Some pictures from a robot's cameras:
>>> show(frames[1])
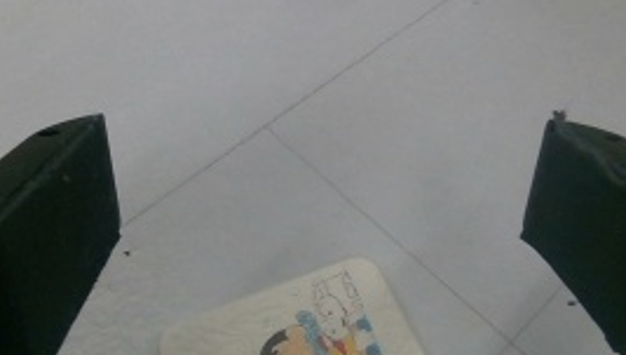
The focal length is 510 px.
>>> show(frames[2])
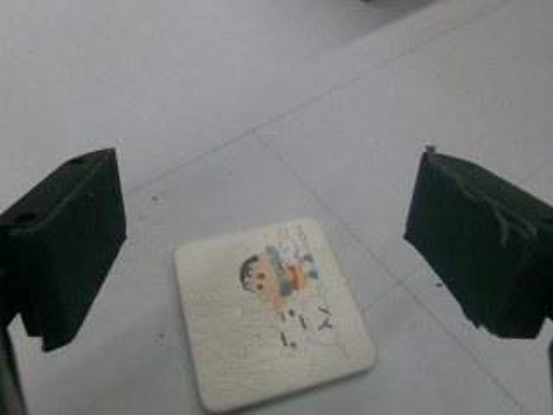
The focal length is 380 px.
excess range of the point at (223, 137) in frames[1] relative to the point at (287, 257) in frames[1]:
2.4 cm
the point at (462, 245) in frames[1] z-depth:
13.9 cm
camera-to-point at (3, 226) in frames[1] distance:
6.6 cm
